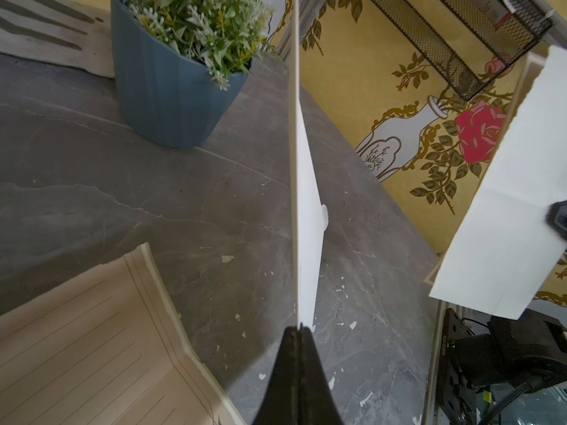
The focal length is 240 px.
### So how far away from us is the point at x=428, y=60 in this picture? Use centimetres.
approx. 53.2 cm

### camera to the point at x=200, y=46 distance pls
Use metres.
approx. 0.221 m

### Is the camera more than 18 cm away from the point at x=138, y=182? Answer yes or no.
yes

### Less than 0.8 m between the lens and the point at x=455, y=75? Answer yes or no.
yes

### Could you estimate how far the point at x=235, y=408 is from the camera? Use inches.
approx. 8.0 in

